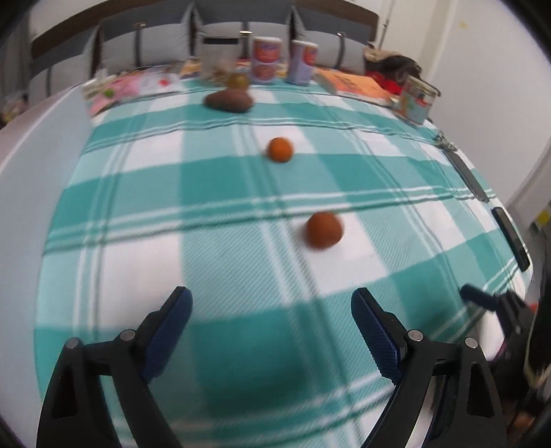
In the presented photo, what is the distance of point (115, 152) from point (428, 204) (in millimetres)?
440

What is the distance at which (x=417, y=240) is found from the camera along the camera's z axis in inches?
8.21

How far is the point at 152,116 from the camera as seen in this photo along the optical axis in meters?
0.30

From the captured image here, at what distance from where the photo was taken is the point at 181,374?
0.11 meters

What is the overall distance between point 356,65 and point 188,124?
1382 millimetres

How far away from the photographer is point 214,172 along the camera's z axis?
8.82 inches

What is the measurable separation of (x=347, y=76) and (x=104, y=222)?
26.89 inches

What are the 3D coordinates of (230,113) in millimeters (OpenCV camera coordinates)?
(-71, -176, 315)

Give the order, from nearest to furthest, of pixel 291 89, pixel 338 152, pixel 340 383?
pixel 340 383
pixel 338 152
pixel 291 89

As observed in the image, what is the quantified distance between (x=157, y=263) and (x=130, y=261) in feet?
0.09

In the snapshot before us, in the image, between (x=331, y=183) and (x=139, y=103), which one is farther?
(x=139, y=103)

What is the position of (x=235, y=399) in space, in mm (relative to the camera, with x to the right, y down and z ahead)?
(-25, 109, 104)

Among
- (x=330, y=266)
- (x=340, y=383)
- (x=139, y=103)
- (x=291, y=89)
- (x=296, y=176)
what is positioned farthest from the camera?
(x=291, y=89)

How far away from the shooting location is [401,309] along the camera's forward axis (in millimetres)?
157

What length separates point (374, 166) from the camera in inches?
11.13

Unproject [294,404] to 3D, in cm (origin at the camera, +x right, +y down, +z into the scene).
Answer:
(1.3, 11.5, 10.6)

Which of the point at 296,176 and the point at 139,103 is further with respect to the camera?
the point at 139,103

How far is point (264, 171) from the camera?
9.25 inches

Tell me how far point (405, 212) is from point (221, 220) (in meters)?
0.21

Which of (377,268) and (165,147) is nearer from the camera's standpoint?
(377,268)

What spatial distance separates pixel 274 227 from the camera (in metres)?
0.19

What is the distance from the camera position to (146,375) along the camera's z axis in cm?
5.3

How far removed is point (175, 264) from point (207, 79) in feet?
1.45
